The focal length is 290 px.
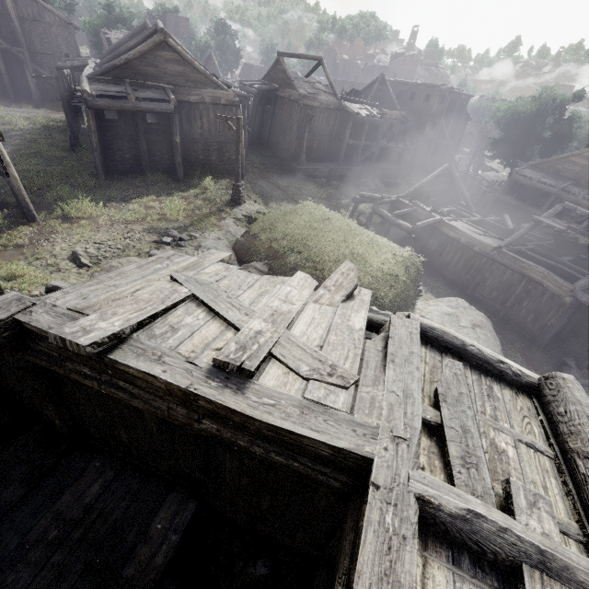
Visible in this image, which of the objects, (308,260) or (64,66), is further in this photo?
(64,66)

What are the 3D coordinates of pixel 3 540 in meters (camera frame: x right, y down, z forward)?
(-4.07, 3.44, 4.12)

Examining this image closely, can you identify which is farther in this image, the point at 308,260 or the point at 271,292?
the point at 308,260

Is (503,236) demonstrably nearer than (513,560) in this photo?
No

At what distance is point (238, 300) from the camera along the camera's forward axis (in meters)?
4.31

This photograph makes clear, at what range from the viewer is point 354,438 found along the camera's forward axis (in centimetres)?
267

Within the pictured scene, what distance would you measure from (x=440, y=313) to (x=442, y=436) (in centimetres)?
1481

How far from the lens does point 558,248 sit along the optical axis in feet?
76.3

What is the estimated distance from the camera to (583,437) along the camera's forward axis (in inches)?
123

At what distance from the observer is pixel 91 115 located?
16.6m

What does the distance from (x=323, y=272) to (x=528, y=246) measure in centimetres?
1689

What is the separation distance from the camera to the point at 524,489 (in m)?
2.65

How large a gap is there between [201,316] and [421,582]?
333 centimetres

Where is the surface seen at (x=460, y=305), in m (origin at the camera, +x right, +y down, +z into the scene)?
(9.44, 0.60, 16.73)

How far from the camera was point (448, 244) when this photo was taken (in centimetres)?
2156

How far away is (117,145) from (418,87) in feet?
120

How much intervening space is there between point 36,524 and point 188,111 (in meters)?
22.9

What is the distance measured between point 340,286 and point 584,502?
3.71 m

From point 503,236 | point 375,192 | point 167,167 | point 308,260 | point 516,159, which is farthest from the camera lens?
point 516,159

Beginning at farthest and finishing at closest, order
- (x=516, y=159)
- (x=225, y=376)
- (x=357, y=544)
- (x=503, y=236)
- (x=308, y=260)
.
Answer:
1. (x=516, y=159)
2. (x=503, y=236)
3. (x=308, y=260)
4. (x=225, y=376)
5. (x=357, y=544)

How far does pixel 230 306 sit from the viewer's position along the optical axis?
4145 millimetres

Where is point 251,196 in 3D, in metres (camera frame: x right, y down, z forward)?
(-3.22, -7.37, 22.14)

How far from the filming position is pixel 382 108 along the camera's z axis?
120 feet
